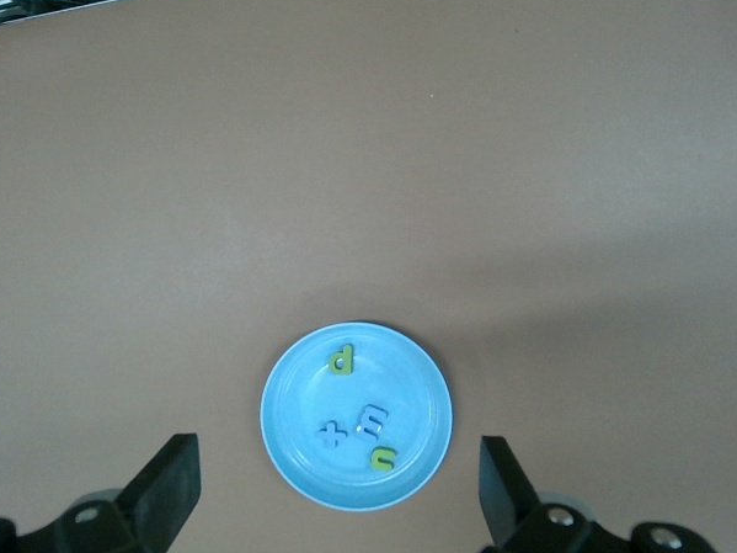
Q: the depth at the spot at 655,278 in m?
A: 0.503 meters.
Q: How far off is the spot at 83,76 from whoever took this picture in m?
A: 0.523 meters.
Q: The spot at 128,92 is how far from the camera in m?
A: 0.522 meters.
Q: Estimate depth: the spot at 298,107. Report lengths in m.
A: 0.514 meters.
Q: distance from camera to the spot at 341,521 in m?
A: 0.523 meters.
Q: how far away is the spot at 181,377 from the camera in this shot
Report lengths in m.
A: 0.527 meters.
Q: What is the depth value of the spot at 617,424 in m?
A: 0.508 meters.
